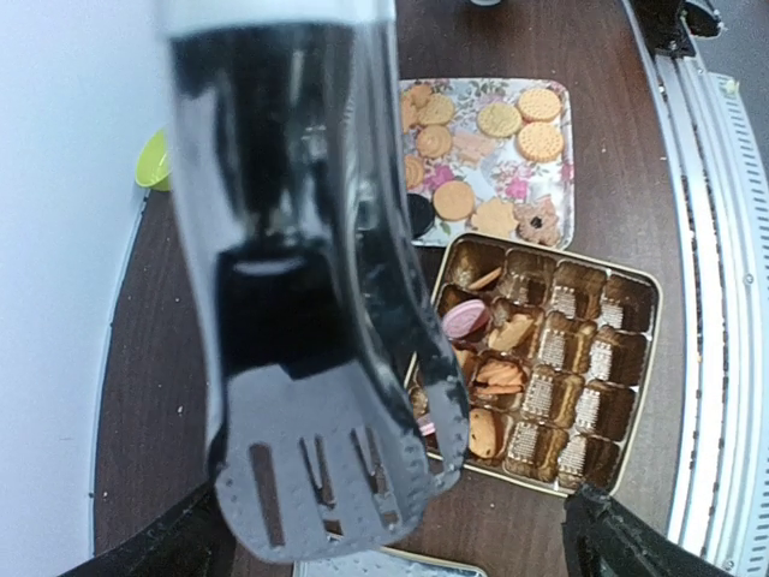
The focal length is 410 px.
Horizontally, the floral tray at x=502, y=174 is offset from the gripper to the right.
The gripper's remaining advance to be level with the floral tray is 34 centimeters.
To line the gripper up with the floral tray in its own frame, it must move 4 centimeters up.
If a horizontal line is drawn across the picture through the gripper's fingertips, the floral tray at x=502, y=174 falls above it.
